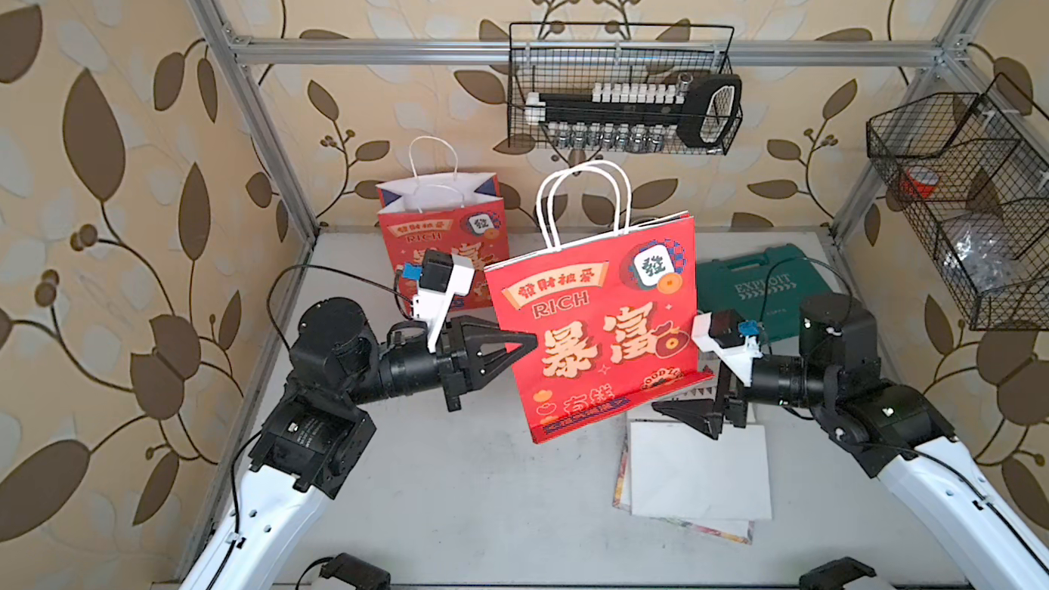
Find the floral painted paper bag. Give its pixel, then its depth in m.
(739, 530), 0.830 m
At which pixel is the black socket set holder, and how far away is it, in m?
(706, 111), 0.853 m
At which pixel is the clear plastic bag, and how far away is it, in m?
(980, 258), 0.713 m
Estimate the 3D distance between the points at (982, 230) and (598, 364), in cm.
54.2
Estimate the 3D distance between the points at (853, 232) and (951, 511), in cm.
90.4
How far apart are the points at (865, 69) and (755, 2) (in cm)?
25.3
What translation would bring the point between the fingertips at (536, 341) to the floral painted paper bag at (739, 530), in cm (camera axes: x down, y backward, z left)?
30.8, -25.3, -30.1
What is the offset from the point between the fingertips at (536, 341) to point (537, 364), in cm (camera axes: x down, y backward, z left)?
2.6, -1.2, -0.2
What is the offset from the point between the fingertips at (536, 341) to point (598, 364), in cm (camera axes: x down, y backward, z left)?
3.0, -3.8, -6.9
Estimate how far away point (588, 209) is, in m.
1.232
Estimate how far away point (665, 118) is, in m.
0.869
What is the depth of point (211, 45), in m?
0.909
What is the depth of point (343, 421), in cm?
50.1
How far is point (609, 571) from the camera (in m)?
0.824
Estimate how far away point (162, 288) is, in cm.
80.2
